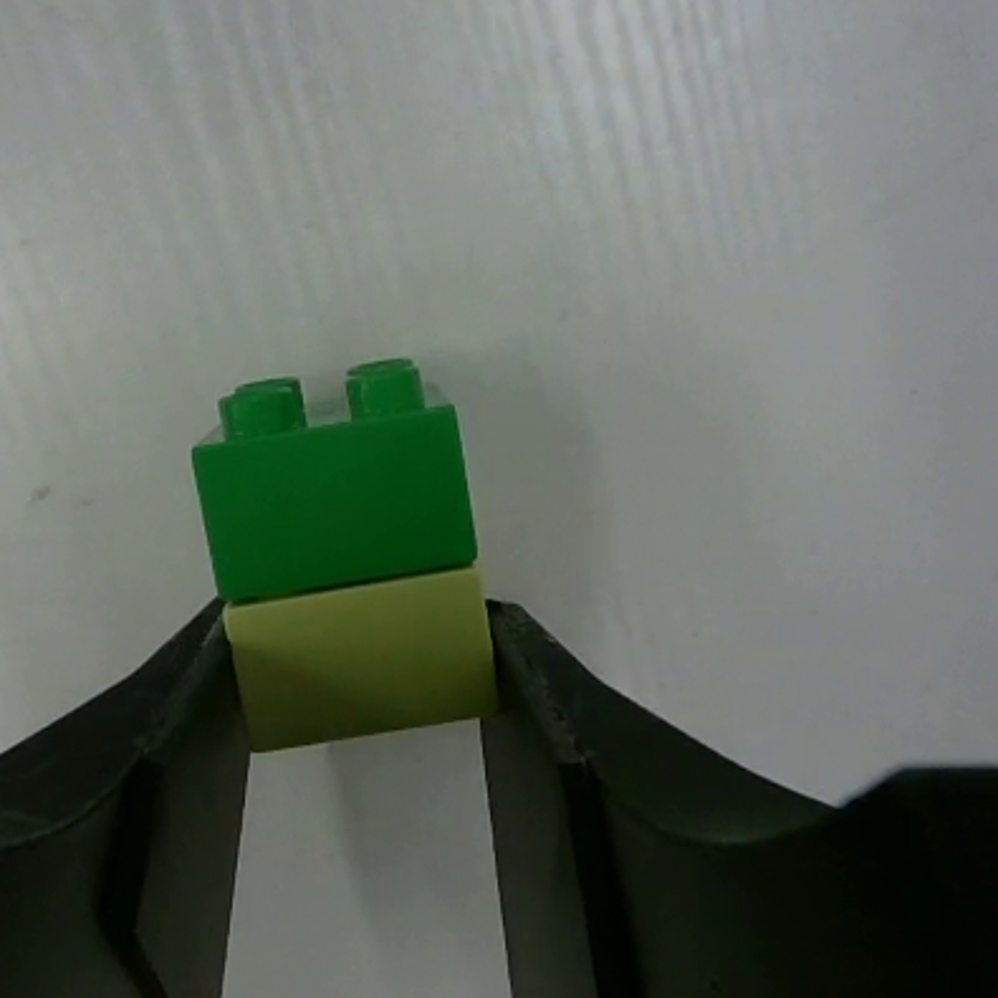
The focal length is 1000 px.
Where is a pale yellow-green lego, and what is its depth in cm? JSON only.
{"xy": [357, 658], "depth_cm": 12.0}
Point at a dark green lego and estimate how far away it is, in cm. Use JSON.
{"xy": [332, 486], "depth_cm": 11.6}
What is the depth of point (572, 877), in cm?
7.5
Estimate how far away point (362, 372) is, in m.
0.124
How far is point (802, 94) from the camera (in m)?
0.140
